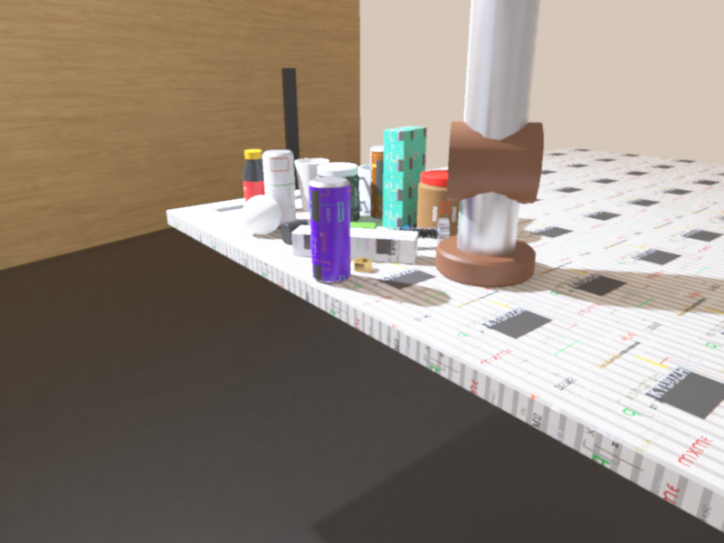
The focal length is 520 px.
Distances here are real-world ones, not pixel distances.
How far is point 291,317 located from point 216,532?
140.5 centimetres

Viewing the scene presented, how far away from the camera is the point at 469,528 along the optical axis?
58.15 inches

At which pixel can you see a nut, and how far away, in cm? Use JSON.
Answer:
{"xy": [362, 264], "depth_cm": 72.6}

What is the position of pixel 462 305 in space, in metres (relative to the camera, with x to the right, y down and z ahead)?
(0.121, 0.041, 0.626)

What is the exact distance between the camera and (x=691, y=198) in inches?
45.84

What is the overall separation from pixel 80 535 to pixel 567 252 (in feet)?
4.915

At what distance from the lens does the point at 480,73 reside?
627 millimetres

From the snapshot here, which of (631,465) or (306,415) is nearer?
(631,465)

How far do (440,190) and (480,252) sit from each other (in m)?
0.189

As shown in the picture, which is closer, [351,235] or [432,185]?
[351,235]

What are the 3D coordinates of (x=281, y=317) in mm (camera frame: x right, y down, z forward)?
(-427, 244, 2785)

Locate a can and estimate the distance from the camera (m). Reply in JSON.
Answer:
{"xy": [281, 182], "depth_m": 0.914}

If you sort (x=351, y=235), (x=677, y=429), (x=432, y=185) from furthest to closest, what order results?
(x=432, y=185) → (x=351, y=235) → (x=677, y=429)

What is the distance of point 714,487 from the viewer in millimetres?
348

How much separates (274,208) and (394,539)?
1044 mm

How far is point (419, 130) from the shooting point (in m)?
0.920

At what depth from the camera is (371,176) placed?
3.228ft

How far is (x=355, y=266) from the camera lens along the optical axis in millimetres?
731

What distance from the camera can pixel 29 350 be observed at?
2452mm

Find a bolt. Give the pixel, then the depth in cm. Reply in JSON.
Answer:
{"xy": [433, 233], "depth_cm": 82.3}
